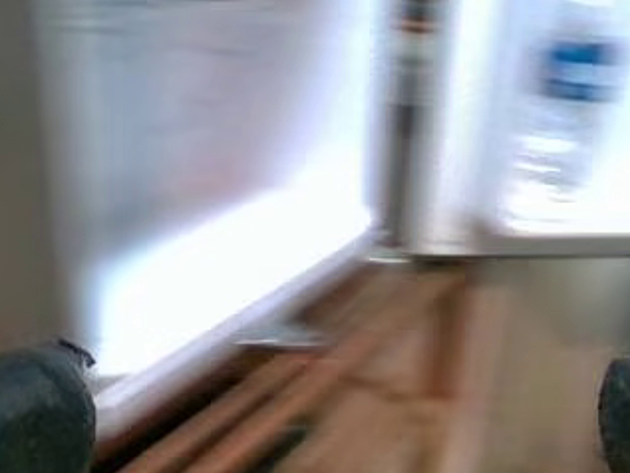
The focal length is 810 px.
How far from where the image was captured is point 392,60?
26.28 inches

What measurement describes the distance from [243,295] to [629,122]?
0.35 meters

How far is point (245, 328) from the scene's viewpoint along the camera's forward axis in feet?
1.82

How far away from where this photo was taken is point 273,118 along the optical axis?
0.73 meters

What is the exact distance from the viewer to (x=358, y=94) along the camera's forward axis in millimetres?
687

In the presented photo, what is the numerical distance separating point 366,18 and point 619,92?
209 mm

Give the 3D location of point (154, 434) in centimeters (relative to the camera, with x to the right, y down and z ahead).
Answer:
(-9.8, 12.2, 48.6)

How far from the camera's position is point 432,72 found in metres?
0.66

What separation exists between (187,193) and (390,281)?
198mm

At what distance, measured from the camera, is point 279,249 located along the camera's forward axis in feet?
2.14

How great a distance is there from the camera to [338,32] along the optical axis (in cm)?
68.0

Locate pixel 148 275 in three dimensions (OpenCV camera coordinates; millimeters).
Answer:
(-120, 29, 579)

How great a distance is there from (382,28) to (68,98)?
35.5cm

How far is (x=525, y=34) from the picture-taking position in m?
0.62

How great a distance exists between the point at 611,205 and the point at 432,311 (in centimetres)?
21.5

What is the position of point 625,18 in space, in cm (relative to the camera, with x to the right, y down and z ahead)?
(23.6, -16.4, 63.7)

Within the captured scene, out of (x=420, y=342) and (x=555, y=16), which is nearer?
(x=555, y=16)

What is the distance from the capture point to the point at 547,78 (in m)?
0.62

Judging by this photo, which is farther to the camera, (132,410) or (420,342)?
(420,342)

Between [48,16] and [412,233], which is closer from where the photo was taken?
[48,16]

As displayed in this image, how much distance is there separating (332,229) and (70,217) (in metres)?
0.34

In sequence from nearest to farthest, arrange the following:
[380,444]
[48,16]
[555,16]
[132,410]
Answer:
[48,16], [132,410], [555,16], [380,444]

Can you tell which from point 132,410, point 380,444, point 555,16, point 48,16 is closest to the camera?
point 48,16
